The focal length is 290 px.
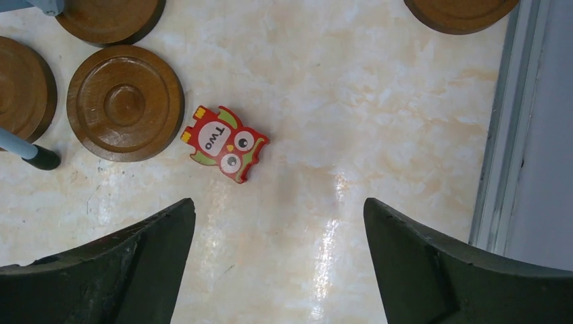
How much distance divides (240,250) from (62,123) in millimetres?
214

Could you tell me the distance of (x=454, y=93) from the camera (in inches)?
10.63

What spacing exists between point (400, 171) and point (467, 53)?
0.414 feet

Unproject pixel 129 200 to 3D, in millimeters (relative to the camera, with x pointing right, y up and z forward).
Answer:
(-153, -35, 282)

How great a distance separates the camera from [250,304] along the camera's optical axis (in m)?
0.278

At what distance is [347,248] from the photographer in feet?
0.900

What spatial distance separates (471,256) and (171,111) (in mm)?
258

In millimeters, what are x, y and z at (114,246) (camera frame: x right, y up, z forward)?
(-50, -24, 84)

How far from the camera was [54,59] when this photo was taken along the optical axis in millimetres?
283

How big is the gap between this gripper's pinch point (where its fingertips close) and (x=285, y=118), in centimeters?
14.1

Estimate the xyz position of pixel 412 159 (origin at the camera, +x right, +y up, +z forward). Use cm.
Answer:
(11.7, 0.4, 27.2)

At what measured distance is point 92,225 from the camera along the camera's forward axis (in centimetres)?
28.3

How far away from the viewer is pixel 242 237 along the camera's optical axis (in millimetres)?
278

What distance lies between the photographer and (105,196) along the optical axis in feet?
0.927

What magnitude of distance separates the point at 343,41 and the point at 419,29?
0.072 meters

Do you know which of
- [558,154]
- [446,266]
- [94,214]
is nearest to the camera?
[446,266]

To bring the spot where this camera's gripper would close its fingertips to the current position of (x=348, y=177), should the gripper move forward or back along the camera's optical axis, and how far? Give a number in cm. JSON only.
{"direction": "forward", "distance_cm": 12.5}

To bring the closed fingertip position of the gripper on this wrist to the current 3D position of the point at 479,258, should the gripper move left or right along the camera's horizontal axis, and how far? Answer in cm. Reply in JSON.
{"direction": "right", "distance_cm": 5.4}

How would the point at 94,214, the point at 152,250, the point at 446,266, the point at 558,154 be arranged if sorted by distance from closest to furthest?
the point at 446,266 → the point at 152,250 → the point at 558,154 → the point at 94,214

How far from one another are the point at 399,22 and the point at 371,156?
0.128m

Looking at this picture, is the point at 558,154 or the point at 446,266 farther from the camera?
the point at 558,154

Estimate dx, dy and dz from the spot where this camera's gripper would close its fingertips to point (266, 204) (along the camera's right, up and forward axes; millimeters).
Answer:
(-15, -18, 128)

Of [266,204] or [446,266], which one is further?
[266,204]

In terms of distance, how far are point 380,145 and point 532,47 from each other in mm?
165

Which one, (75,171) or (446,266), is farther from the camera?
(75,171)

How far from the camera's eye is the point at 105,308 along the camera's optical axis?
2.85 inches

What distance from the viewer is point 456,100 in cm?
27.0
